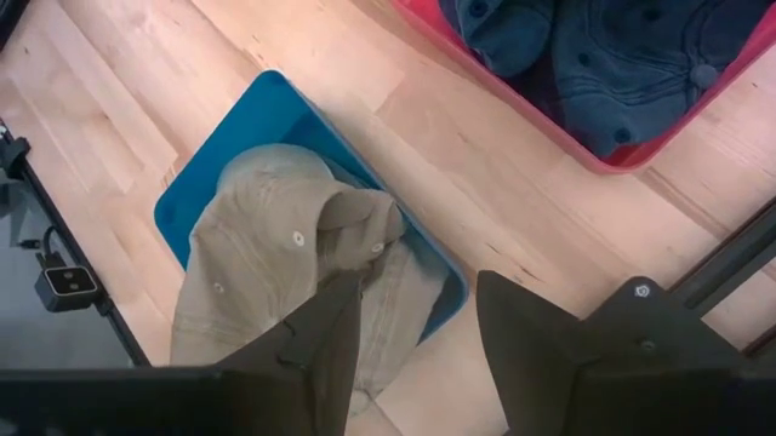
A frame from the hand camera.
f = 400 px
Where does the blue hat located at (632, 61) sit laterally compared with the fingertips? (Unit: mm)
right: 156 mm

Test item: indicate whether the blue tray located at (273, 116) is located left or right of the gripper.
left

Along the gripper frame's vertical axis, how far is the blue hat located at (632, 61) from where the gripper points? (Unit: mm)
up: 65 mm

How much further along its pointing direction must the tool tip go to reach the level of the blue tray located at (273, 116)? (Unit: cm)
27 cm

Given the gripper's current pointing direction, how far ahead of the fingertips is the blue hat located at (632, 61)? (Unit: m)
0.19 m

